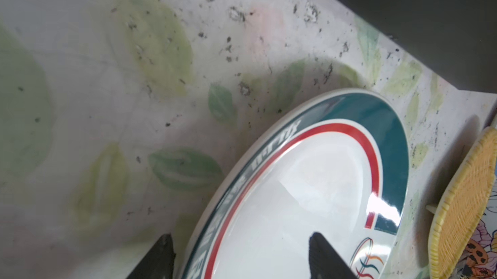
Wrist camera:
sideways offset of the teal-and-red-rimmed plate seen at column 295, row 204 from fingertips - 1.3 inches to the right.
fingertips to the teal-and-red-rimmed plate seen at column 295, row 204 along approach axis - 1.6 inches.
